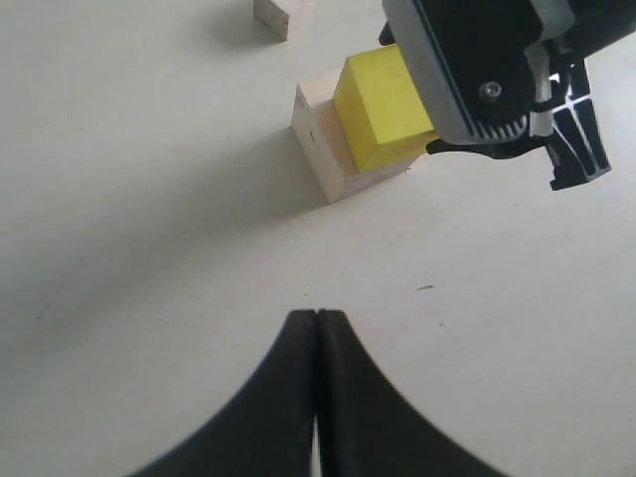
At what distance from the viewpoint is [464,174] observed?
1.455 ft

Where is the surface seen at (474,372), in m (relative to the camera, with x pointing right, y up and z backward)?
(0.131, -0.129, -0.407)

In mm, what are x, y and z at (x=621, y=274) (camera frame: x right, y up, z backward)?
(272, -52, -440)

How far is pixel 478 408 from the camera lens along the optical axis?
401 millimetres

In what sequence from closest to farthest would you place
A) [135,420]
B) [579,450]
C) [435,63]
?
[435,63] → [135,420] → [579,450]

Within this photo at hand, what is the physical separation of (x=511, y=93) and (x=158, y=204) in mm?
306

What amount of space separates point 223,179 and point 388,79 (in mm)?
177

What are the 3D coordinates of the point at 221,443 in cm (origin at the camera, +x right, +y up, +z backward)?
(-1.2, -3.0, -6.5)

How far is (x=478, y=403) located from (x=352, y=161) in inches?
8.88

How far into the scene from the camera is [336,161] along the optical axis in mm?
350

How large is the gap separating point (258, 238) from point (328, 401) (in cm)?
32.7

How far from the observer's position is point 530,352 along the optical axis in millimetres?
416

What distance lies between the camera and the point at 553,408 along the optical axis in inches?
16.06

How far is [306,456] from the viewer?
0.200 ft

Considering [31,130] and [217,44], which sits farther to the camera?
[217,44]

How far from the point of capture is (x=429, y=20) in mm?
173

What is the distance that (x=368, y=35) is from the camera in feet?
1.519

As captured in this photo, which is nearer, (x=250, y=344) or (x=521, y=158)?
(x=250, y=344)

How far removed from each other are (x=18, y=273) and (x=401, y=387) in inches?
12.36

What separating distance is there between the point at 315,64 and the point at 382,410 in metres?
0.412

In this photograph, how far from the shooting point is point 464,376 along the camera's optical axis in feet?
1.329

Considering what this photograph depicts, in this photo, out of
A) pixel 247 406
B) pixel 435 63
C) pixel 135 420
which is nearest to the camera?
pixel 247 406

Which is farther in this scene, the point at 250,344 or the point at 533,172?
the point at 533,172
